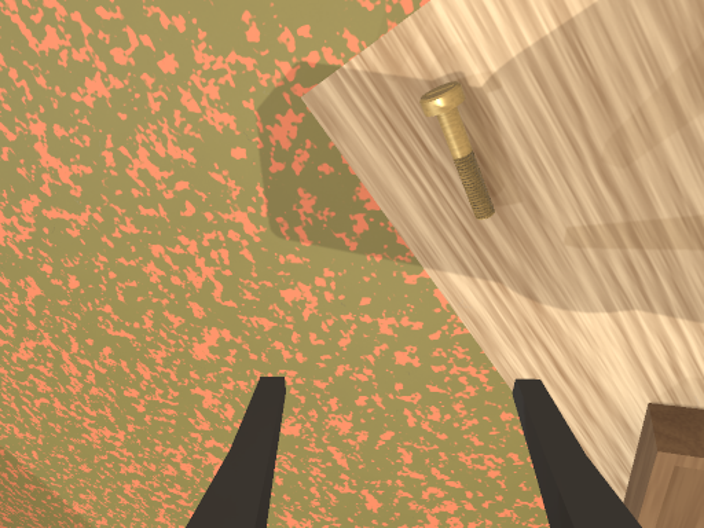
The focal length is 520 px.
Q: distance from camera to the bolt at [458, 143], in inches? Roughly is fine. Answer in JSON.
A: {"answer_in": 5}
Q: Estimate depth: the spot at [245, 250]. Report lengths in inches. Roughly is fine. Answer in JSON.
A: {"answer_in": 8}
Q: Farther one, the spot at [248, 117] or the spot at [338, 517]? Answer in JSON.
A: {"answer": "spot at [338, 517]"}
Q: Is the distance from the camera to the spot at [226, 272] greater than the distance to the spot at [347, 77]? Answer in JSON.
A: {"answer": true}
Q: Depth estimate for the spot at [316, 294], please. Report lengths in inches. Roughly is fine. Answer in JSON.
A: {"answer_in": 8}
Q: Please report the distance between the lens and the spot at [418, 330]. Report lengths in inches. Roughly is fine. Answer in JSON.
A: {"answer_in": 8}
